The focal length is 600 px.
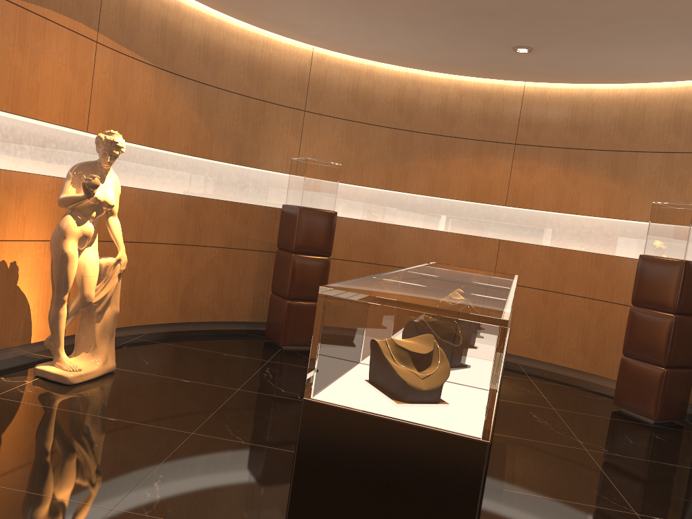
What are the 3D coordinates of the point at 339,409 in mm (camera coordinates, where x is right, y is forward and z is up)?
(-21, 1927, -481)

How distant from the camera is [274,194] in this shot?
688 cm

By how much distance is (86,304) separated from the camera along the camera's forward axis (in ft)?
14.4

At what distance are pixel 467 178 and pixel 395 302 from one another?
18.7 ft

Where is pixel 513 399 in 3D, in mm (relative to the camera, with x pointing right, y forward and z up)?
(1558, 5581, -1300)

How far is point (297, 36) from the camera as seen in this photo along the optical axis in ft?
21.3

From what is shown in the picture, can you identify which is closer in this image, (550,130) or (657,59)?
(657,59)

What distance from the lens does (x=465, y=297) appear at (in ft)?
7.31

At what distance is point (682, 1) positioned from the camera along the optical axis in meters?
4.28

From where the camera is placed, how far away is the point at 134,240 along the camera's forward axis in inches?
226

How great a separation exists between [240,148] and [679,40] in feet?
14.0

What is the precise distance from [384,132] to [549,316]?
2927 millimetres

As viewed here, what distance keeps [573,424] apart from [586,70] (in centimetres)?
361

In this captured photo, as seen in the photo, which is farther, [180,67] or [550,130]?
[550,130]

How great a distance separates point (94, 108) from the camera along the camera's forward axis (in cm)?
506

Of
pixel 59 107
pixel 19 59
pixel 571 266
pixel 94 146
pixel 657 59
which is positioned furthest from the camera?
pixel 571 266

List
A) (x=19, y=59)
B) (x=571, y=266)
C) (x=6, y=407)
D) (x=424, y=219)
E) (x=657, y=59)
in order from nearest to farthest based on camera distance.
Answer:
(x=6, y=407), (x=19, y=59), (x=657, y=59), (x=571, y=266), (x=424, y=219)

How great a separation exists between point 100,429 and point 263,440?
0.98m

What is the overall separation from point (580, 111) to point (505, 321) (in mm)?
5848

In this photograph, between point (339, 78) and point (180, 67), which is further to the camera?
point (339, 78)

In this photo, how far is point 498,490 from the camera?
351 cm

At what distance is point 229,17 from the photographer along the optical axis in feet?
20.4

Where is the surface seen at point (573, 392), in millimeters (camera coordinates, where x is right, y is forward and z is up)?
(2344, 6176, -1368)
